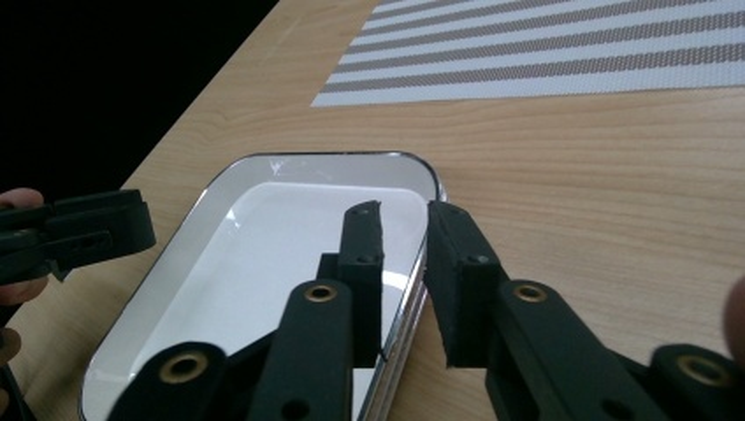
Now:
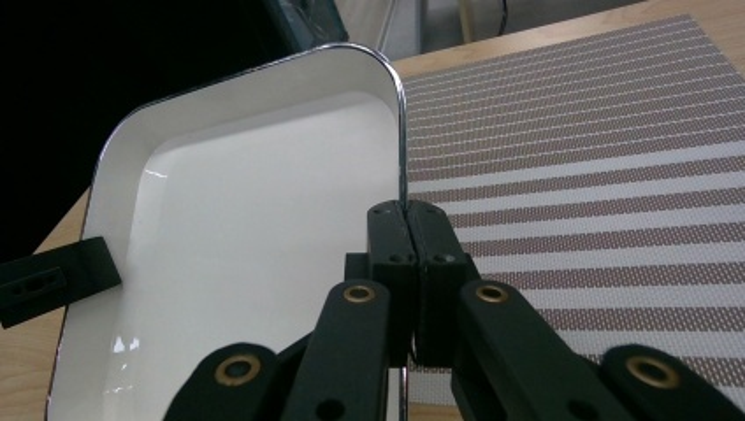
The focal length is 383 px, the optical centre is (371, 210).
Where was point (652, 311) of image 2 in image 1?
out of view
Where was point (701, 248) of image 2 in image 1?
out of view
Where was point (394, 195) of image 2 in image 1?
moved
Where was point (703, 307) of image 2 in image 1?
out of view
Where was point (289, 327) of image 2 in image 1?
out of view
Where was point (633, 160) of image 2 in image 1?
out of view
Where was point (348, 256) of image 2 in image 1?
on the gripper
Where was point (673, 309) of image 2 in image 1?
out of view
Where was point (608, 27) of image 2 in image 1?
out of view
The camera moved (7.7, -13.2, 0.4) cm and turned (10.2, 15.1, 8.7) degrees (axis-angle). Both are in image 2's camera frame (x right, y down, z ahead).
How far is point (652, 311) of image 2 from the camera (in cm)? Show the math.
Same point in image 1: out of view, so can't triangulate
Depth by eye: about 17.7 cm
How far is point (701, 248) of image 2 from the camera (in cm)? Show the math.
Same point in image 1: out of view, so can't triangulate
Depth by eye: about 18.8 cm
